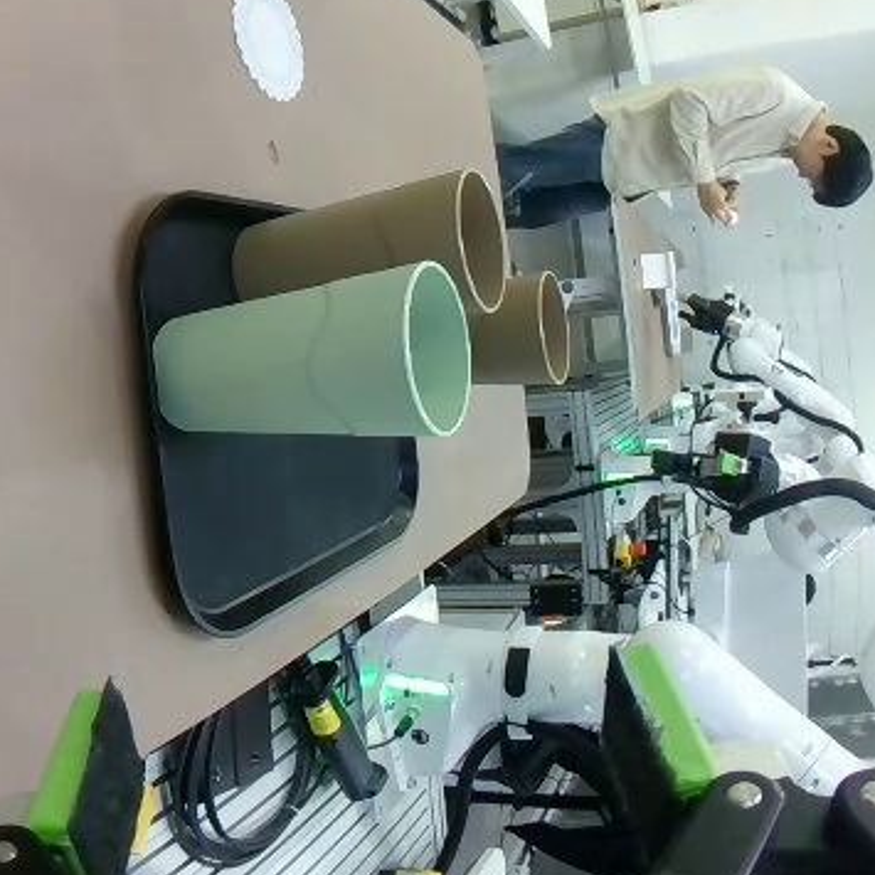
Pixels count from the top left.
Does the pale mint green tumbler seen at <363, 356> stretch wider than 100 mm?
No
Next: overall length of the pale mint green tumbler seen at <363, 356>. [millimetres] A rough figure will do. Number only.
170
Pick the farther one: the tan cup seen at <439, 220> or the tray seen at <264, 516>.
tray
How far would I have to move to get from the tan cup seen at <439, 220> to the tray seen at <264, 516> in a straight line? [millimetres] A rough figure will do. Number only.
224
